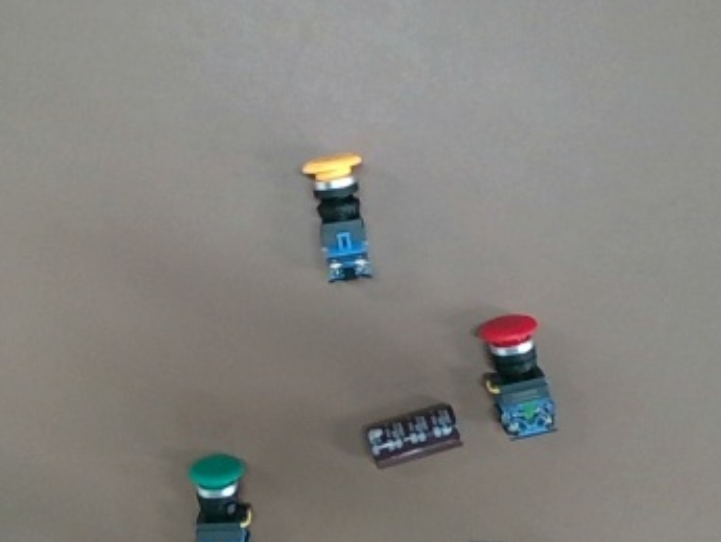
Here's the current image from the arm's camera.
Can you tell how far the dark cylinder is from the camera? About 21.8 inches
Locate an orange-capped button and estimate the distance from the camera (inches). column 335, row 220, 20.8 inches
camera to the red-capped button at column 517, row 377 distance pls About 21.8 inches
